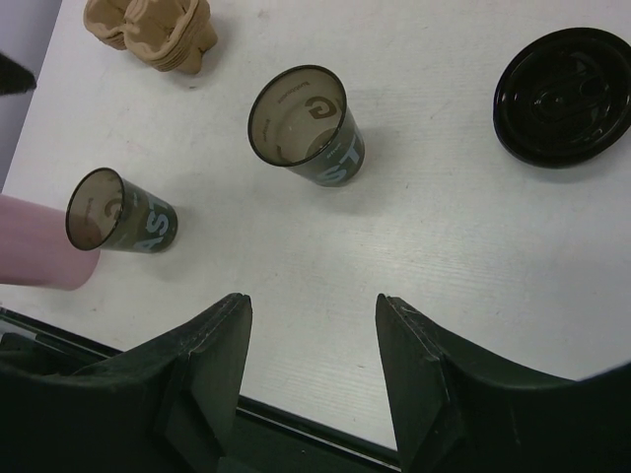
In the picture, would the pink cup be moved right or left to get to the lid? Right.
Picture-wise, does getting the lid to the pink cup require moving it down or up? Down.
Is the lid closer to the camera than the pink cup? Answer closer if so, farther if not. Closer.
